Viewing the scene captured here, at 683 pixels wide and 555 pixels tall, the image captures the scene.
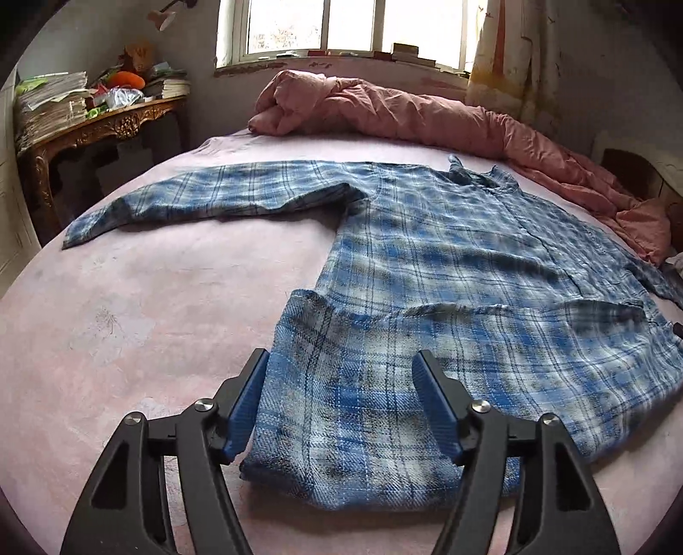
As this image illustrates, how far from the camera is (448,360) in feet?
0.473

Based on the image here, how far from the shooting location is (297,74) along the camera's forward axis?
0.628m

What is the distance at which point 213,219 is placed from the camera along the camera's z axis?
0.263 metres

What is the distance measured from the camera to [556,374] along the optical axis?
0.134 metres

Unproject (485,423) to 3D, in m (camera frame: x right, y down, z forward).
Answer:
(0.044, 0.041, 0.061)

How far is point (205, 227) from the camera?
24.8cm

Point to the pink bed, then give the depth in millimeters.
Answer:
(127, 308), 154 millimeters

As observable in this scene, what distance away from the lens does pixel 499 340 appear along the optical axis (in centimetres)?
15.9

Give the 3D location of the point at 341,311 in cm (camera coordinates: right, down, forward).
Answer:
(0.2, 1.6, 16.2)

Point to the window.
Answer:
[341, 25]

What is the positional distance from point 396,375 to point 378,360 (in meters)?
0.014

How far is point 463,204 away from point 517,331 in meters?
0.262

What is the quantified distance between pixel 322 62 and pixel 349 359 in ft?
4.204

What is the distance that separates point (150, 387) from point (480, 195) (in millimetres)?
532

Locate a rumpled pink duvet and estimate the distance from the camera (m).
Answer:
(406, 111), 0.734 m

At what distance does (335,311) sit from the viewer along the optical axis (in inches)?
6.28

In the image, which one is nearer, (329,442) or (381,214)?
(329,442)

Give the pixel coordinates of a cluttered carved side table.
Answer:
[98, 124]

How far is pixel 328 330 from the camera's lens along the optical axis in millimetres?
149

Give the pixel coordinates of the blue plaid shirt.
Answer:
(448, 265)

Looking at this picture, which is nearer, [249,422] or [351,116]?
[249,422]

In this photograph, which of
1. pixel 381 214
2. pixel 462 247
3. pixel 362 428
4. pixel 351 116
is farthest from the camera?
pixel 351 116
